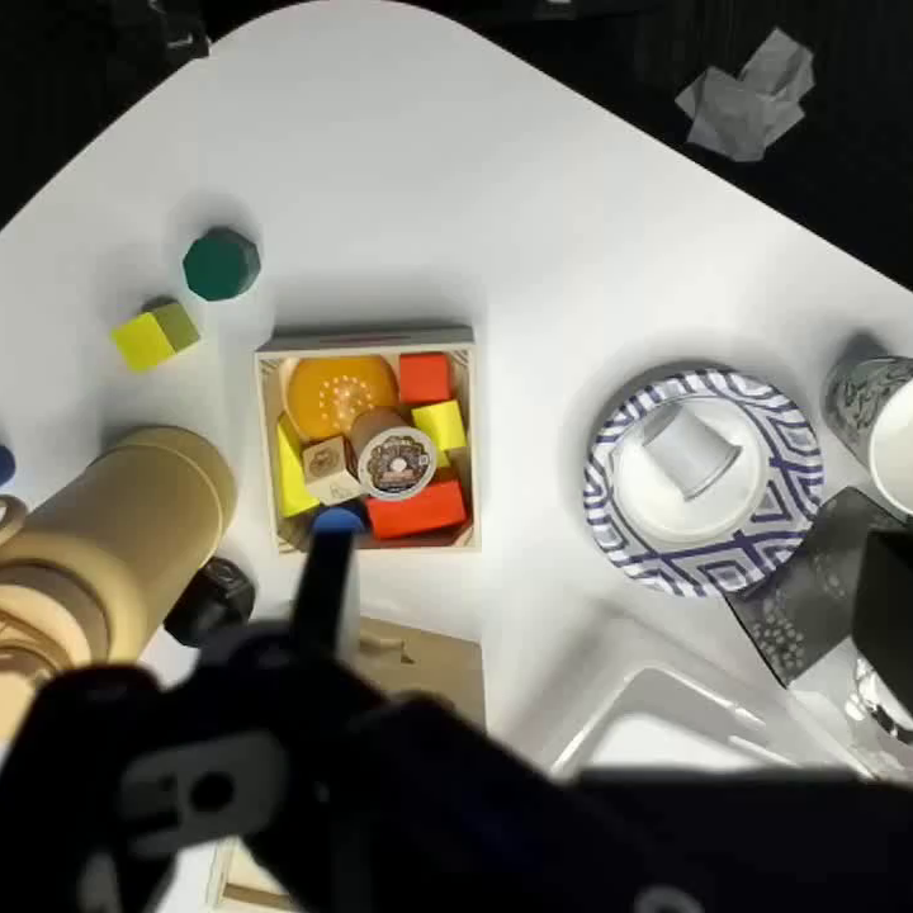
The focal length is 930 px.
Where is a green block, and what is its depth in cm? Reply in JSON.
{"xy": [221, 258], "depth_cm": 55.3}
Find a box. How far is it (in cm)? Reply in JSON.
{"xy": [446, 340], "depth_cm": 57.2}
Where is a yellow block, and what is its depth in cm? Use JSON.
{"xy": [440, 422], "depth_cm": 58.8}
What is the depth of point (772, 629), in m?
0.570
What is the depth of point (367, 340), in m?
0.588
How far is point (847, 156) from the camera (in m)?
1.314
